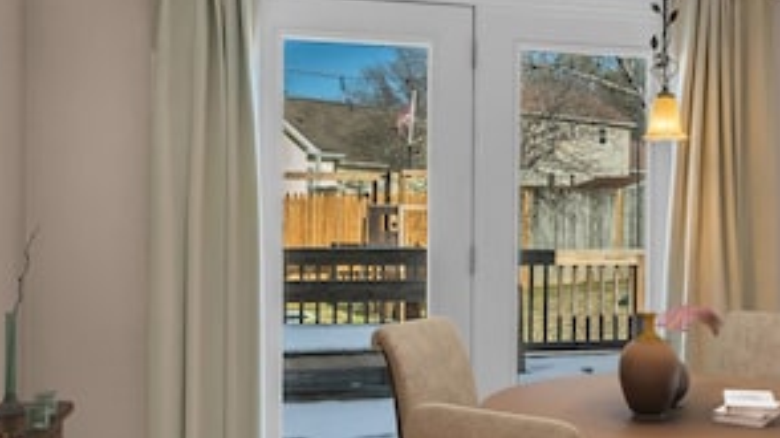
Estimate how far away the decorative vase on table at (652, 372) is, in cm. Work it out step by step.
Opposite edges: (652, 313), (652, 419)
Actual size ≈ 29.5 cm
Apparent size = 419 - 313 = 106 px
Focal length ≈ 890 px
Depth = focal length · actual size / apparent size = 890 · 29.5 / 106 = 247.7 cm
